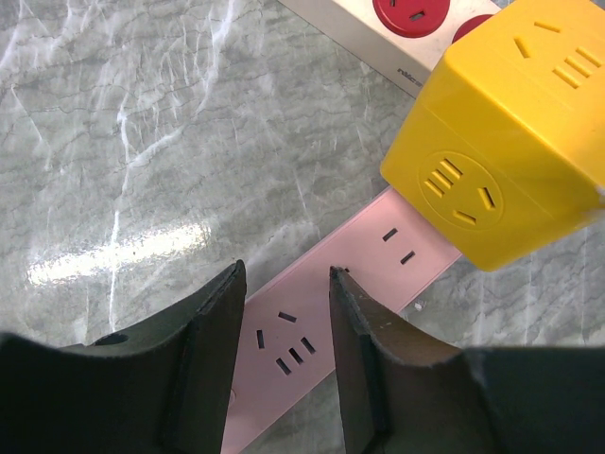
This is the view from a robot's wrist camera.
Query: How far from the camera would you say the plug at column 510, row 142 is?
Result: 9.5 centimetres.
Query: Find the distance between the pink power strip at column 378, row 266 and the camera.
Result: 15.7 centimetres.
Query: What distance separates the spot at pixel column 578, row 28 from the camera?
Result: 10.5 centimetres.
Query: Find the real distance, not the image one, between the plug at column 510, row 142 and the spot at pixel column 216, row 228.
Result: 12.6 centimetres.
